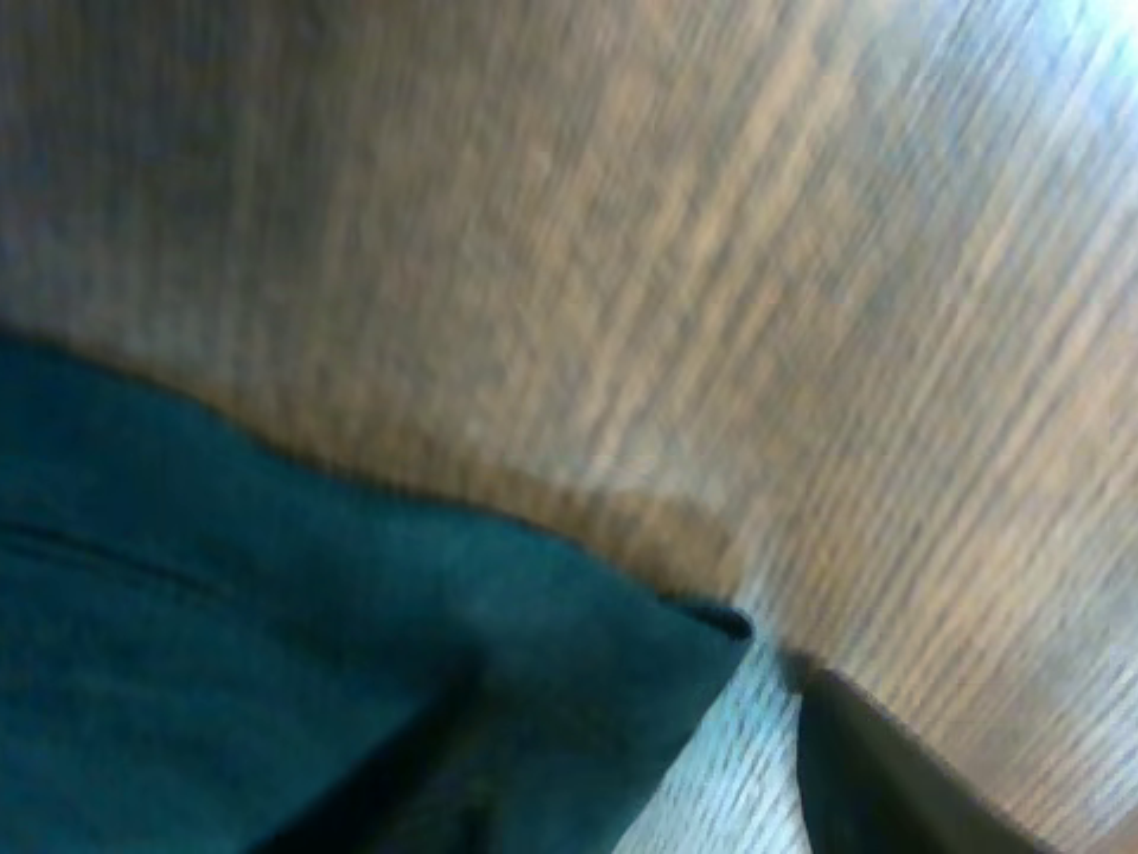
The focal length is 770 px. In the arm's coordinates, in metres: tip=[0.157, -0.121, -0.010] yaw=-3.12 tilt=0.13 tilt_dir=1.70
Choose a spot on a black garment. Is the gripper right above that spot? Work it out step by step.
Black garment: at (240, 653)
Where the gripper would land: (645, 702)
Error right in the image ≈ -0.047 m
Error up in the image ≈ 0.010 m
Image right, in the arm's axes = (cos(yaw), sin(yaw)) = (cos(-3.12), sin(-3.12)) = (-1.000, -0.022)
Image up, in the arm's axes = (-sin(yaw), cos(yaw)) = (0.022, -1.000)
Move = error right × image right + error up × image up = -0.047 × (-1.000, -0.022) + 0.010 × (0.022, -1.000) = (0.047, -0.009) m
Goal = tip + move = (0.157, -0.121) + (0.047, -0.009) = (0.204, -0.130) m
Distance to move = √(0.047² + (-0.009)²) = 0.048 m
Lined up (within 0.02 m)? 0.048 ≥ 0.02, so no
